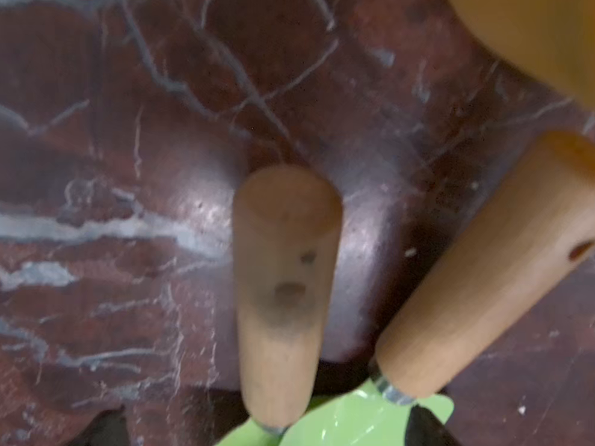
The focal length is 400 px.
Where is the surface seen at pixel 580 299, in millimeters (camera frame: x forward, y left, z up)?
(148, -95, -24)

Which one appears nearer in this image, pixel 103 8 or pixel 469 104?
pixel 103 8

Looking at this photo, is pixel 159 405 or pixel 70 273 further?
pixel 159 405

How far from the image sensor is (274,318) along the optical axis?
3.62 inches

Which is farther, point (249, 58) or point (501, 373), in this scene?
point (501, 373)

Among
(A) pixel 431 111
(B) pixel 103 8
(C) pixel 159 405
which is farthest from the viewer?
(C) pixel 159 405

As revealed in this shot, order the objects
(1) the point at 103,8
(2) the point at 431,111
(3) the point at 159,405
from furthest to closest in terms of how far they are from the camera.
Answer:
(3) the point at 159,405 → (2) the point at 431,111 → (1) the point at 103,8

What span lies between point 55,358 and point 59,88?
0.281 ft

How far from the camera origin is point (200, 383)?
145mm

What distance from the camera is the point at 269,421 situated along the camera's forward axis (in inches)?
5.01

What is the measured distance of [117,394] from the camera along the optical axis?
0.466 feet

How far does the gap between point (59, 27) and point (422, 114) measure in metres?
0.09

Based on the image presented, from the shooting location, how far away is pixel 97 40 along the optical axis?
3.35 inches

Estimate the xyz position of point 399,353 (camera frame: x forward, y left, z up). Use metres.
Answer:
(0.123, -0.029, -0.035)

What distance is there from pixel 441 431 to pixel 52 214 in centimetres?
10.5

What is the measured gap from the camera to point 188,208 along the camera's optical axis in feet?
0.36

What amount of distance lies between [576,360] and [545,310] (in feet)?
0.11

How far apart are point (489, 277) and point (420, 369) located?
0.118 feet

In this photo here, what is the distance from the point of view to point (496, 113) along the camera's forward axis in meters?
0.11

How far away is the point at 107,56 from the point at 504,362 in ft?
0.53

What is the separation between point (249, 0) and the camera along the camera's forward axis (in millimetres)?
86

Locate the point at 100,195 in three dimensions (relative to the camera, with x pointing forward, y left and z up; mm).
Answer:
(103, 53, 7)

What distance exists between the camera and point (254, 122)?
10.0cm
